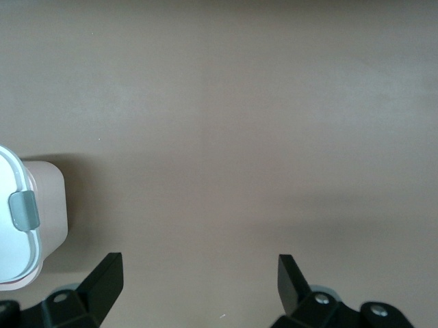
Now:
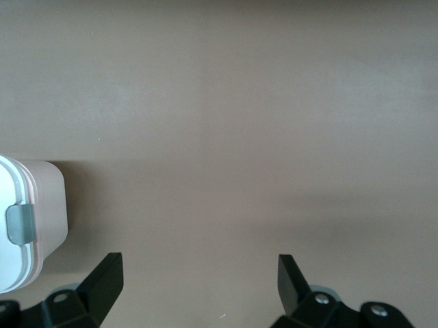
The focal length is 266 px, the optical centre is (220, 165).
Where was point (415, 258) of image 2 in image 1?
[415, 258]
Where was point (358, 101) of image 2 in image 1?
[359, 101]
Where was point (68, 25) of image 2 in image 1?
[69, 25]
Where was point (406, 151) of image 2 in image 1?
[406, 151]
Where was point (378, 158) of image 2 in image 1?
[378, 158]
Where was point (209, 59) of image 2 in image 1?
[209, 59]
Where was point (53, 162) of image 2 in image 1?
[53, 162]
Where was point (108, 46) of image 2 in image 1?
[108, 46]
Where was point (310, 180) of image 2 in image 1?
[310, 179]
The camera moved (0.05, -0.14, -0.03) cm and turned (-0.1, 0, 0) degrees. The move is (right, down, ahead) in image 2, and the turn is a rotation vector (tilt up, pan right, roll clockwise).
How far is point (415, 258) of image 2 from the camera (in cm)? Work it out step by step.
Same point in image 1: (415, 258)
Lens distortion: small
Without the rotation = (415, 258) rotated by (0.1, 0, 0) degrees = (415, 257)
Disparity in y = 257 − 258 = -1 px, too small to triangulate
Depth by eye ≈ 60.6 cm
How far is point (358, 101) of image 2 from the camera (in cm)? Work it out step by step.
Same point in image 1: (359, 101)
Lens distortion: small
Without the rotation = (359, 101) rotated by (0.1, 0, 0) degrees = (359, 101)
Disparity in x = 359 − 358 = 1 px, too small to triangulate
Depth by eye ≈ 56.9 cm
